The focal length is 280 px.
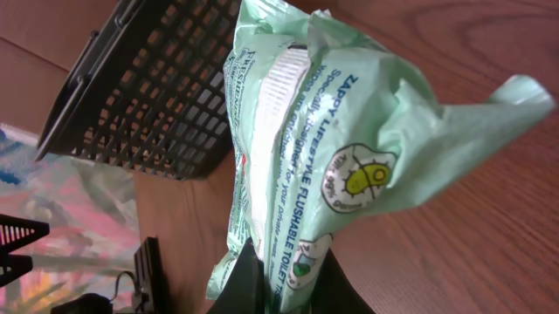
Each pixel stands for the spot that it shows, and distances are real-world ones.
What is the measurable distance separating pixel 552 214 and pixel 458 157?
255 millimetres

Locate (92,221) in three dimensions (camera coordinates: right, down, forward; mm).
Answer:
(-626, 225, 952)

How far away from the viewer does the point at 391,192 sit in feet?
0.21

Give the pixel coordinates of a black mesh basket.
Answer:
(148, 96)

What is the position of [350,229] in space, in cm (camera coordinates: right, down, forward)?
(8.9, 9.0, 34.2)

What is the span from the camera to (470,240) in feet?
0.85

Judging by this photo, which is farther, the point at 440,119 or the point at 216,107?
the point at 216,107

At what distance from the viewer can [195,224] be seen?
1.828 ft

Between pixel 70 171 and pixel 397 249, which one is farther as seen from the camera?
pixel 70 171

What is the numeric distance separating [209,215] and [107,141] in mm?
216

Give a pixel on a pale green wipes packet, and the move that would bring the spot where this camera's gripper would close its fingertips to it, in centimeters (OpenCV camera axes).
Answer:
[350, 139], offset (1.5, -3.8, -3.7)

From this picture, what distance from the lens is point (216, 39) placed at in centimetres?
42.9

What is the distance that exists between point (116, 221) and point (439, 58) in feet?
3.48

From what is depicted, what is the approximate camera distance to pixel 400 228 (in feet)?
1.00

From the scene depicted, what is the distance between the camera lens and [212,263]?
47.9 cm

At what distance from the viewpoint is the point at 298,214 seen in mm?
63

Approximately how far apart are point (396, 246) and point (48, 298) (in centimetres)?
129.3

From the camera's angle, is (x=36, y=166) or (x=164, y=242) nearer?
(x=164, y=242)

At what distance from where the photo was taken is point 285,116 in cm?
6.5
